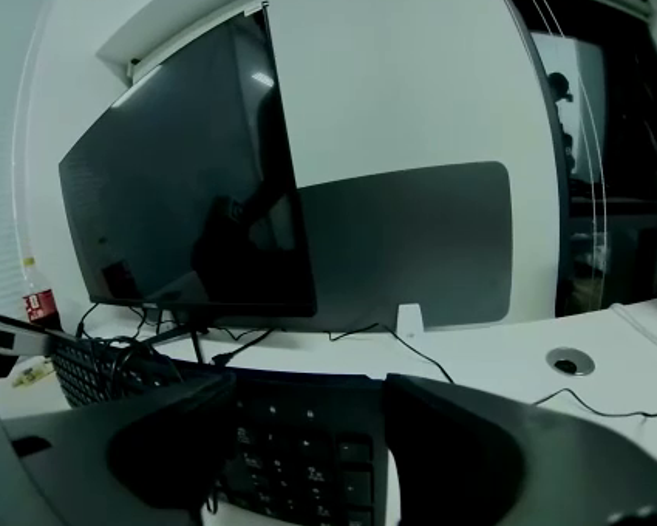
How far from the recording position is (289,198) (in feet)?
0.756

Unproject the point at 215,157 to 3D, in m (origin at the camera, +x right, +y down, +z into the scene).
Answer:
(-0.126, -0.121, 0.235)

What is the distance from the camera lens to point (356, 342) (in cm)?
36.9

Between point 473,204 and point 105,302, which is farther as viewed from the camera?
point 105,302

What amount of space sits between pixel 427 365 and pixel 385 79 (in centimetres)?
40.8

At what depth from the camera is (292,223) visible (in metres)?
0.238

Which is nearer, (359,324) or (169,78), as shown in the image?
(169,78)

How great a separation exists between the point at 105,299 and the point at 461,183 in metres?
0.716

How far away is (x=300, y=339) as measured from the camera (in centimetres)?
40.0

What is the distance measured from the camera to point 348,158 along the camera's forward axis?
33.8 centimetres

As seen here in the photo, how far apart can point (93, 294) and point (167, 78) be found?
1.737 feet

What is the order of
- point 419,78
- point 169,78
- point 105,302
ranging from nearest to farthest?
point 169,78 < point 419,78 < point 105,302

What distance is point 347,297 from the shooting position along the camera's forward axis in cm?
37.3

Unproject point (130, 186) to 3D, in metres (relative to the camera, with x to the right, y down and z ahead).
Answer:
(-0.302, -0.121, 0.281)

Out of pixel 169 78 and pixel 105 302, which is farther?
pixel 105 302

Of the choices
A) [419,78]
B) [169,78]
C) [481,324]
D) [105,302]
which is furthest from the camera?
[105,302]

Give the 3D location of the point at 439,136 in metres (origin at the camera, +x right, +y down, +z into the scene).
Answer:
(0.160, -0.179, 0.299)

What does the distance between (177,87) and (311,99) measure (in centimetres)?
19.8

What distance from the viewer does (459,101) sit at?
27.8 cm

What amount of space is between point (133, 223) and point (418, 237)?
43.7 cm

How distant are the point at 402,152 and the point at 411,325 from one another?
25.8cm

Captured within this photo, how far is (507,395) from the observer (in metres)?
0.204

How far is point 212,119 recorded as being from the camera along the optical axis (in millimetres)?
222
